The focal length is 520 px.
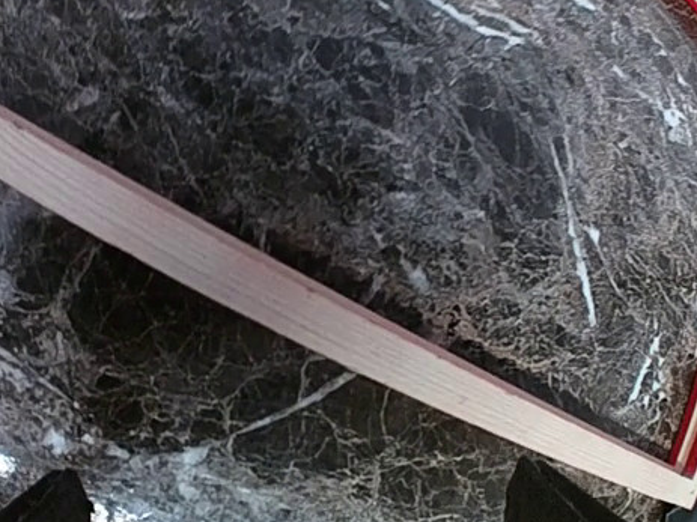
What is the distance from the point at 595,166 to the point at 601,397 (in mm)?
109

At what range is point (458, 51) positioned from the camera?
7.71 inches

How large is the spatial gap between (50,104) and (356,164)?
10.4 cm

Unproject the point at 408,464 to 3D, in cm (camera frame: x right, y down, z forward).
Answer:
(2.3, 7.5, 18.2)

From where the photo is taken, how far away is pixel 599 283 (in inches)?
8.81

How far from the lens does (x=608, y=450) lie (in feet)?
0.66

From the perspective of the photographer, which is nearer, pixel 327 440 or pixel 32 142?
pixel 32 142

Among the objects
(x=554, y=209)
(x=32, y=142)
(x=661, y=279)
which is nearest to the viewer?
(x=32, y=142)

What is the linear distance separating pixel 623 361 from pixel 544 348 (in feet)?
0.20

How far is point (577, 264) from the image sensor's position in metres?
0.22

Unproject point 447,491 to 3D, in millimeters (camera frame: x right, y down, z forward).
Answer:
(41, 90, 189)

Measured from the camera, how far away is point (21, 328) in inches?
5.20

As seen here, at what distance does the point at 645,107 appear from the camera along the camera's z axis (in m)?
0.25

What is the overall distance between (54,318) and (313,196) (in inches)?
3.60

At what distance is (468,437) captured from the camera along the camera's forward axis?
0.19 metres

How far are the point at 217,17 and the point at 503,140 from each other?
0.399 feet

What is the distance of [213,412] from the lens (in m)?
0.15

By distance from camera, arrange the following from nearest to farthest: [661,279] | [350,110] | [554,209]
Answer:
1. [350,110]
2. [554,209]
3. [661,279]

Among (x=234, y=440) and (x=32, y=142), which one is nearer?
(x=32, y=142)

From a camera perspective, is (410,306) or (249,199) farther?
(410,306)

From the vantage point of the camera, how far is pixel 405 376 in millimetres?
158

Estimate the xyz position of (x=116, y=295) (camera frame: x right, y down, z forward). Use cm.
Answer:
(-6.9, 1.1, 14.4)

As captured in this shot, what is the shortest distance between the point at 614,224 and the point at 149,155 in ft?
0.68
